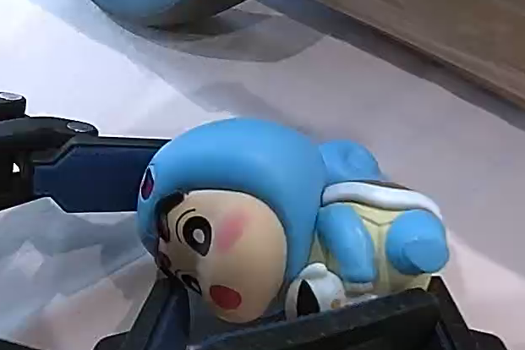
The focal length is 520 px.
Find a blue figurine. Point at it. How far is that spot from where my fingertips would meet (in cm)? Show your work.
Where the fingertips would meet: at (297, 289), depth ~ 12.9 cm
Blue figurine: at (265, 220), depth ~ 11.2 cm
Forward = object depth - fingertip depth = 11.2 - 12.9 = -1.7 cm
Right of the fingertips ~ -0.7 cm
Down from the fingertips ~ -2.0 cm
Distance = sqrt(forward**2 + right**2 + down**2) = sqrt((-1.7)**2 + (-0.7)**2 + (-2.0)**2) = 2.7 cm
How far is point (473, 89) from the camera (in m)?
0.190
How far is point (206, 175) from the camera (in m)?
0.117
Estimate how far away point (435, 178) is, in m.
0.162
